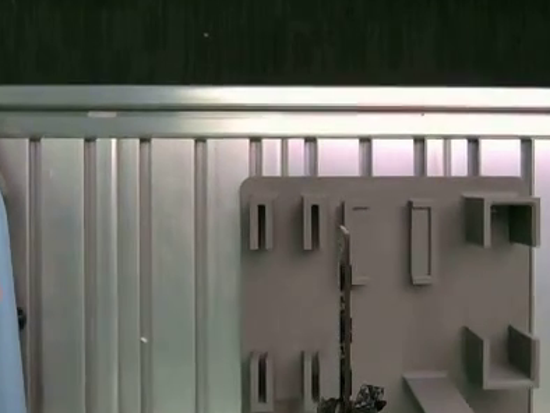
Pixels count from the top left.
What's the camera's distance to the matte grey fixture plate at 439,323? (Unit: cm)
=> 39.2
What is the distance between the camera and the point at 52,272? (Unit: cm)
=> 40.6
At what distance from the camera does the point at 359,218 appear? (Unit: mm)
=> 383
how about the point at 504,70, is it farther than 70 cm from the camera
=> yep
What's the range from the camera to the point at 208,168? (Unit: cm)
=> 40.0
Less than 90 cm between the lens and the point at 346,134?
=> yep
